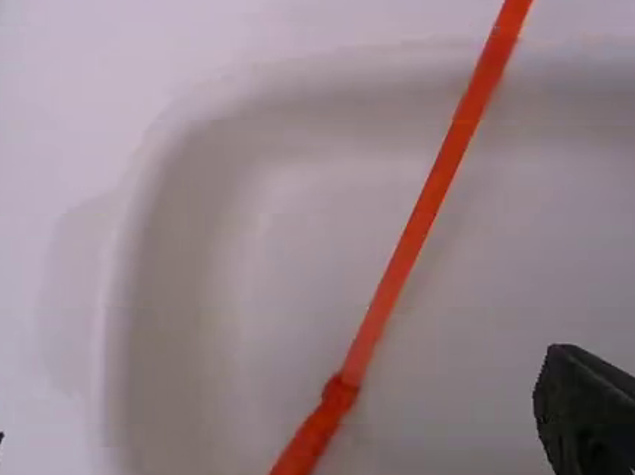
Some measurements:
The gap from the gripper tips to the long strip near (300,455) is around 0.092 m.
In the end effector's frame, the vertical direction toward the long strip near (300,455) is down.
